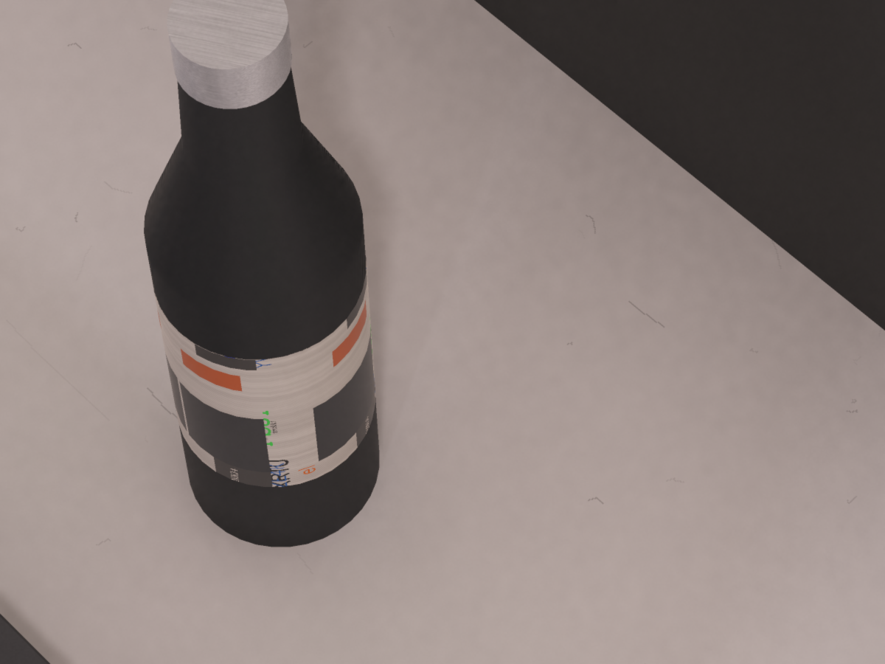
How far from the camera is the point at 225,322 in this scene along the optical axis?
82.5 centimetres

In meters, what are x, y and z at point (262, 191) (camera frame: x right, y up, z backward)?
(-0.047, 0.037, -0.796)

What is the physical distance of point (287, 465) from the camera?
895mm

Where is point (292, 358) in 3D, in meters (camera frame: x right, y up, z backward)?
(-0.041, -0.007, -0.844)

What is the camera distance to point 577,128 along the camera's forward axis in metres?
1.018

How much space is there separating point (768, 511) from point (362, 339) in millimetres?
153

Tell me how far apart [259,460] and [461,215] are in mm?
146

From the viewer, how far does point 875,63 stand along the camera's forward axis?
0.877 metres

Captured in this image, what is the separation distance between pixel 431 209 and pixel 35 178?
0.132m

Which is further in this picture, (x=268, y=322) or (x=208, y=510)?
(x=208, y=510)

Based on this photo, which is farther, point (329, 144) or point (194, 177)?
point (329, 144)

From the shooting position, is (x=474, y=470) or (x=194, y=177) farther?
(x=474, y=470)

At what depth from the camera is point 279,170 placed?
2.601ft

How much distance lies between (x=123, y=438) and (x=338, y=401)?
109 mm

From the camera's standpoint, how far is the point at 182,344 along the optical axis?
851 mm

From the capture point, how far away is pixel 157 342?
97.8cm

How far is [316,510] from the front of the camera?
0.925m

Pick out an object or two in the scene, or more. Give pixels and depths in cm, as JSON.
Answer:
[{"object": "bottle", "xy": [261, 288], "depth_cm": 81.5}]
